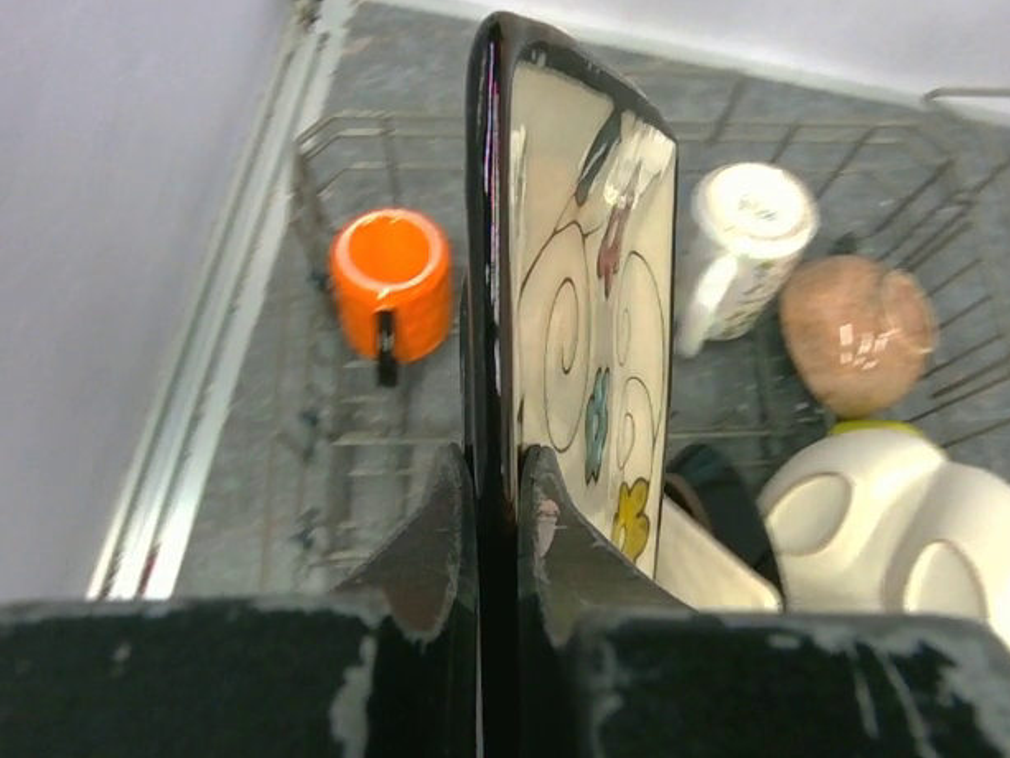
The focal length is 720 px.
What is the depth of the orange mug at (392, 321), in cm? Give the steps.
True size ≈ 12.5 cm
Edge pixels: (387, 209), (395, 384)
Size in the image = √((395 - 387)² + (384 - 209)²) = 175 px
Distance = focal length × true size / size in the image = 720 × 12.5 / 175 = 51.4 cm
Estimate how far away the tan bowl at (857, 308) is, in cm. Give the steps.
True size ≈ 11.6 cm
Edge pixels: (831, 257), (890, 404)
Size in the image = √((890 - 831)² + (404 - 257)²) = 158 px
Distance = focal length × true size / size in the image = 720 × 11.6 / 158 = 52.9 cm
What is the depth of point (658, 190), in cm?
22.2
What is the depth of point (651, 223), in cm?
22.0
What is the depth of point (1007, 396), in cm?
64.2
